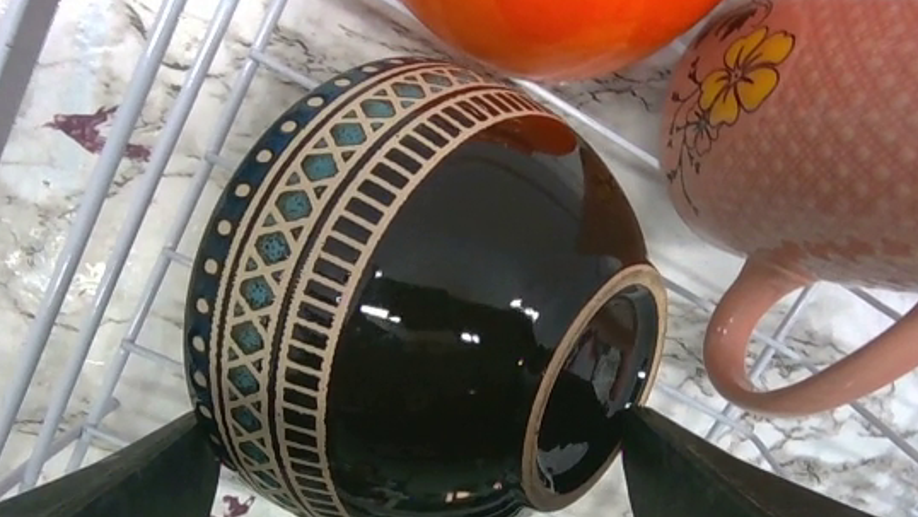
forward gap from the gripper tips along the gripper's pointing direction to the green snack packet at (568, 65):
Green snack packet not visible.
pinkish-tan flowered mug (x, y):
(854, 111)
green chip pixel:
Not visible.
